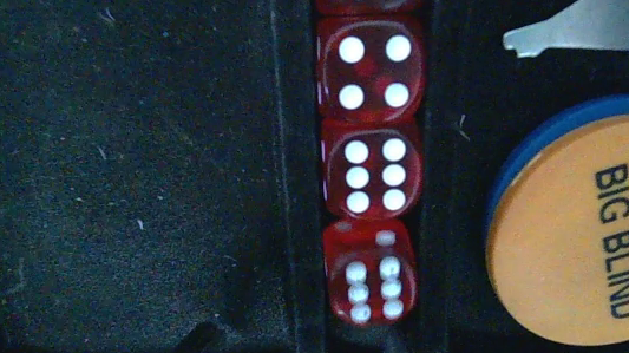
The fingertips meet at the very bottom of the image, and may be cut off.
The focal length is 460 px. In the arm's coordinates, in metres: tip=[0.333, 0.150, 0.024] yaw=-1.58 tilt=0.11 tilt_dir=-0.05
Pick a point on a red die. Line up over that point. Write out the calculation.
Red die: at (368, 255)
Spot straight below the gripper: (305, 345)
Gap right in the picture ≈ 0.011 m
Gap up in the picture ≈ 0.025 m
Picture right, in the arm's axes = (cos(yaw), sin(yaw)) = (cos(-1.58), sin(-1.58)) = (-0.009, -1.000)
Picture up, in the arm's axes = (-sin(yaw), cos(yaw)) = (1.000, -0.009)
Move = gap right × picture right + gap up × picture up = 0.011 × (-0.009, -1.000) + 0.025 × (1.000, -0.009) = (0.025, -0.011) m
Goal = tip + move = (0.333, 0.150) + (0.025, -0.011) = (0.358, 0.139) m
Distance to move = √(0.025² + (-0.011)²) = 0.027 m
Lined up before moving (within 0.02 m)? 0.027 ≥ 0.02, so no
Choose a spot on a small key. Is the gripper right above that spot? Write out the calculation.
Small key: at (618, 17)
Spot straight below the gripper: (305, 345)
Gap right in the picture ≈ 0.054 m
Gap up in the picture ≈ 0.065 m
Picture right, in the arm's axes = (cos(yaw), sin(yaw)) = (cos(-1.58), sin(-1.58)) = (-0.009, -1.000)
Picture up, in the arm's axes = (-sin(yaw), cos(yaw)) = (1.000, -0.009)
Move = gap right × picture right + gap up × picture up = 0.054 × (-0.009, -1.000) + 0.065 × (1.000, -0.009) = (0.065, -0.055) m
Goal = tip + move = (0.333, 0.150) + (0.065, -0.055) = (0.398, 0.095) m
Distance to move = √(0.065² + (-0.055)²) = 0.085 m
Lined up (within 0.02 m)? 0.085 ≥ 0.02, so no
